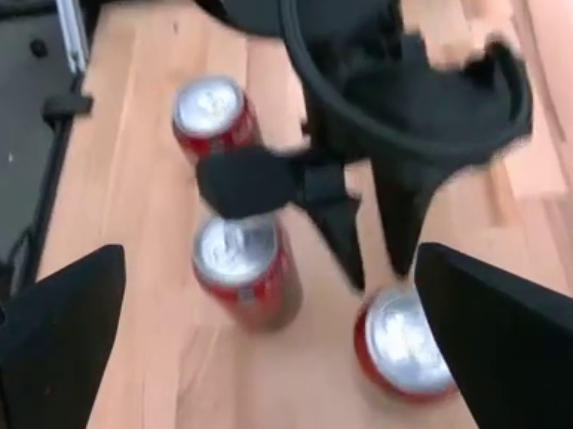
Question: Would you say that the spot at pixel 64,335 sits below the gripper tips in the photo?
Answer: Yes.

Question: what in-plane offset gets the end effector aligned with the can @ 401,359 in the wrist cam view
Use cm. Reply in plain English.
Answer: Move 7.8cm to the right and 11.9cm down.

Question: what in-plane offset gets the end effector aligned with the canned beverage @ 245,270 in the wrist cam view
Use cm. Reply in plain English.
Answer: Move 0.1cm to the left and 9.7cm down.

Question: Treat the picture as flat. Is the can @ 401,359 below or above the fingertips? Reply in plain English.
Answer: The can @ 401,359 appears below the fingertips in the picture.

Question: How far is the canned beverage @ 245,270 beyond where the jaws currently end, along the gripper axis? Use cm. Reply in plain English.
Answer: 15.5cm ahead.

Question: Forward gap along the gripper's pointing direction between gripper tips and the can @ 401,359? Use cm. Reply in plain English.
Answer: Approximately 10.3cm.

